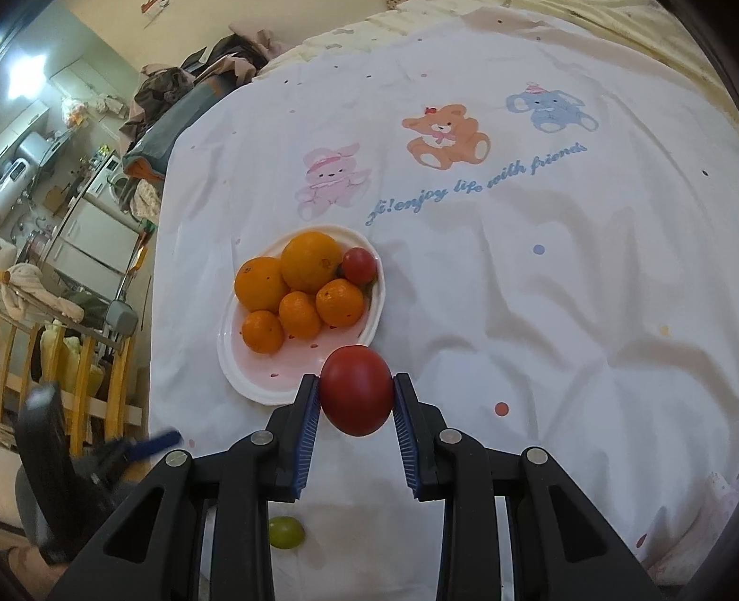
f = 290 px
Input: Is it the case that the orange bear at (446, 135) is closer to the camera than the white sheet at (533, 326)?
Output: Nope.
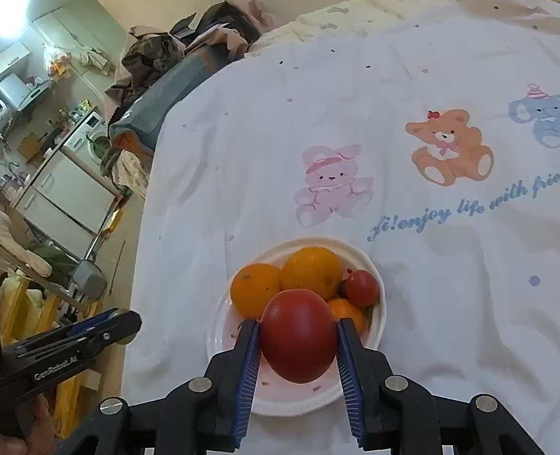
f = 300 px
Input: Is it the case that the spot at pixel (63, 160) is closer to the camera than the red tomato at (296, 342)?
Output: Nope.
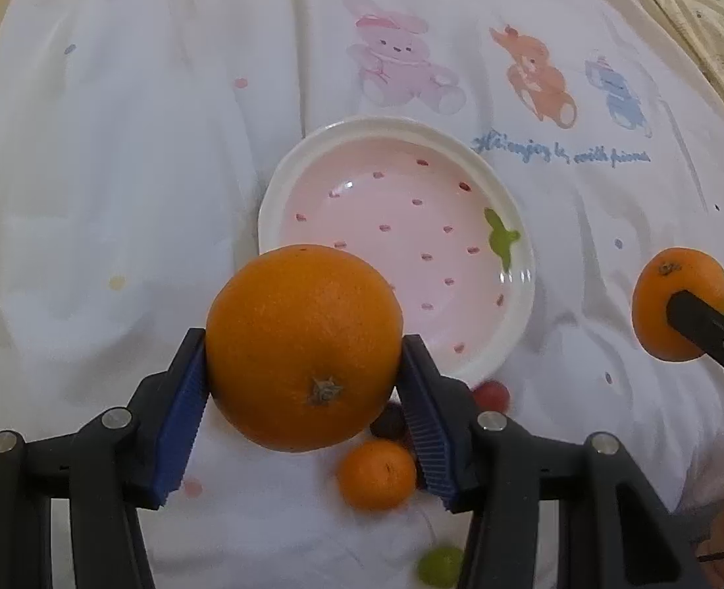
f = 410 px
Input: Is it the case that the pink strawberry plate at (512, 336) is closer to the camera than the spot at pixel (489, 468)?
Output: Nope.
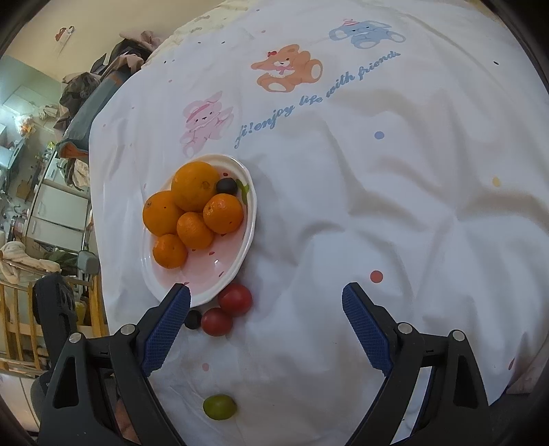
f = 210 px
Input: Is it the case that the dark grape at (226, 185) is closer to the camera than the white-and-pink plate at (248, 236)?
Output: Nope.
